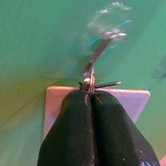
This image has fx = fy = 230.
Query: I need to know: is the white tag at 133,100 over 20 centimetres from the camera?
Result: No.
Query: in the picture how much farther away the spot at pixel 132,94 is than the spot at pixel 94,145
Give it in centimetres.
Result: 6.8 centimetres.
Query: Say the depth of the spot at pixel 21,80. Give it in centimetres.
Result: 9.2 centimetres.
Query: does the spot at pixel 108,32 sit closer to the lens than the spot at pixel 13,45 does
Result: No.
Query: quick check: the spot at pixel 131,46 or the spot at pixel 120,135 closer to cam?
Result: The spot at pixel 120,135.
